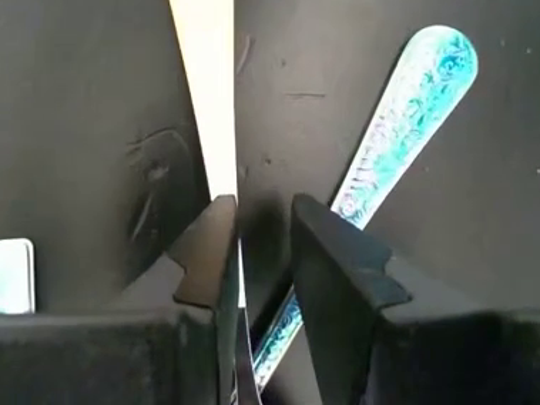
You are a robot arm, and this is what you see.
> If I poke the right side of the teal spoon handle near (x=406, y=106), as seen in the image, does it move closer to the orange-copper spoon near (x=201, y=50)?
yes
> Suppose someone exchanges the positions of the small white tag near (x=3, y=277) and the teal spoon handle near (x=406, y=106); where would the teal spoon handle near (x=406, y=106) sit relative to the small white tag near (x=3, y=277) in the photo, left or right?
left
> To make the orange-copper spoon near (x=201, y=50) bump the small white tag near (x=3, y=277) by a sideways shove, should the shove go leftward or rightward, as the camera sees it?
leftward
